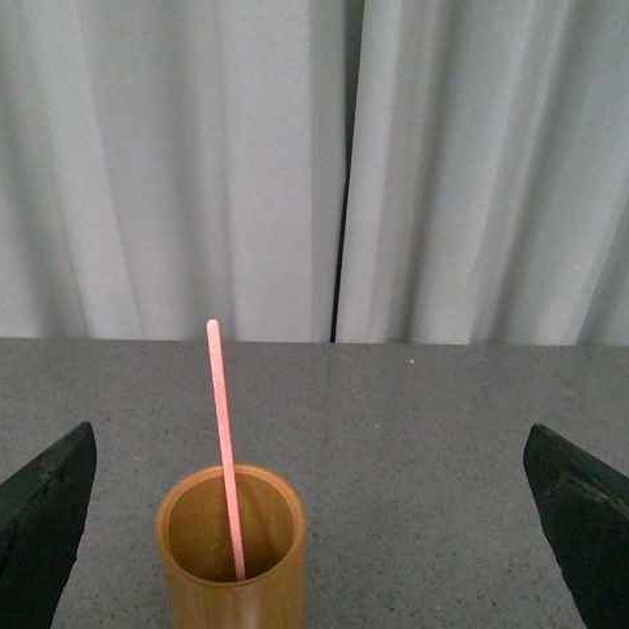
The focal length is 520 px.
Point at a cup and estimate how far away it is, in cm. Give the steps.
Position in the image: (209, 599)
Opposite edges: (157, 546), (303, 546)
Span in pixels = 303 − 157 = 146 px
Physical span ≈ 7.4 cm
Distance = focal length × physical span ÷ span in pixels = 520 × 7.4 ÷ 146 = 26.4 cm
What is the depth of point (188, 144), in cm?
58.4
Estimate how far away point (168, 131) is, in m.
0.564
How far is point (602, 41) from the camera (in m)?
0.510
